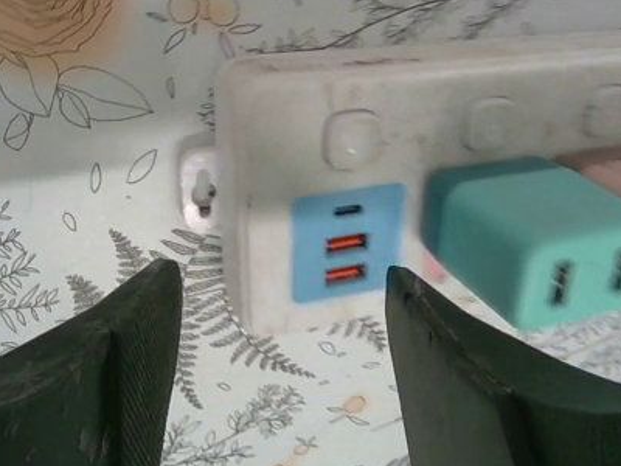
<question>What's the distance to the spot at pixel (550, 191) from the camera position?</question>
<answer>~0.156 metres</answer>
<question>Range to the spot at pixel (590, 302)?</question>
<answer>~0.150 metres</answer>
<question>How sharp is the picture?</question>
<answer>Slightly soft and blurry</answer>
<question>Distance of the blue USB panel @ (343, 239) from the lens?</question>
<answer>~0.175 metres</answer>
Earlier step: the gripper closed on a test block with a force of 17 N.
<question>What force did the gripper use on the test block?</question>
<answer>17 N</answer>
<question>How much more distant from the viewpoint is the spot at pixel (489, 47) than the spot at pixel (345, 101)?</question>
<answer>~0.025 metres</answer>
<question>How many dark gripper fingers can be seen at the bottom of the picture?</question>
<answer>There are two dark gripper fingers.</answer>
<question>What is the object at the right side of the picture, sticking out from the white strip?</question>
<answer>It is a teal green block-shaped plug or adapter with dark slots on its end.</answer>
